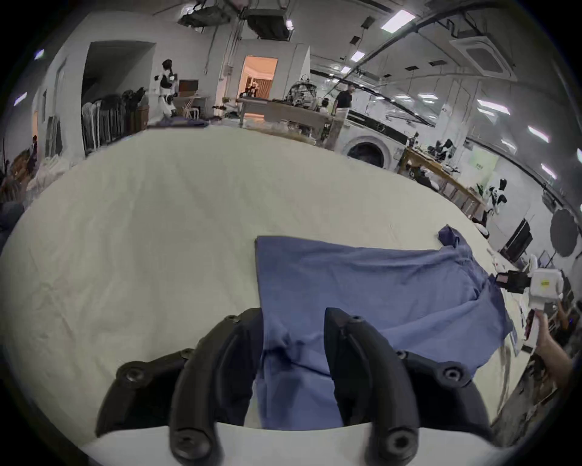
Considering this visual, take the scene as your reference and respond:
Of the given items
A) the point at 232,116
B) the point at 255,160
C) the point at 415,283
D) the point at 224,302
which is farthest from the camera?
the point at 232,116

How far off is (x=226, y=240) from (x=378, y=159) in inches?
60.17

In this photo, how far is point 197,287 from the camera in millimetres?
157

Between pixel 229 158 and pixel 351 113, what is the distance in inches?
46.00

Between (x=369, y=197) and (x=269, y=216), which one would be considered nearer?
(x=269, y=216)

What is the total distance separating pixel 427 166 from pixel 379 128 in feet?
2.174

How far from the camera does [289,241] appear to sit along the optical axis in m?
0.229

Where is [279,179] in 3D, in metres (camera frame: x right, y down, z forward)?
(-0.026, -0.123, 0.380)

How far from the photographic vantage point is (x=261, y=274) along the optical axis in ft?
0.607

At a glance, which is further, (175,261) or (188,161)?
(188,161)

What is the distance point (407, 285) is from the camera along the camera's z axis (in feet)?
0.763

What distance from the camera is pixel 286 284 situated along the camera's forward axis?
18.6 centimetres

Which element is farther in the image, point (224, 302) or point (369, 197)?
point (369, 197)

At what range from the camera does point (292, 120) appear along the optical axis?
128.1cm

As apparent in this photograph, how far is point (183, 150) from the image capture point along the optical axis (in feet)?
1.289

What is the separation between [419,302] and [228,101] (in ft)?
5.312

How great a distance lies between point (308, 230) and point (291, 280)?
0.101 meters

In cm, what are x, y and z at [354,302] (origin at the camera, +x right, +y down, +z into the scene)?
(7.7, 8.5, 19.3)

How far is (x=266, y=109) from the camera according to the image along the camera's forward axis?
118.2 centimetres

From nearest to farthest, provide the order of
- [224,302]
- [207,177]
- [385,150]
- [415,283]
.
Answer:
[224,302] < [415,283] < [207,177] < [385,150]

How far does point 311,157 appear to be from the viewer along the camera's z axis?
0.610 m

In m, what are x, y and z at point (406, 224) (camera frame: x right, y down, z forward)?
(0.304, -0.025, 0.394)

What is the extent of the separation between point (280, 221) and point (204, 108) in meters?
6.071
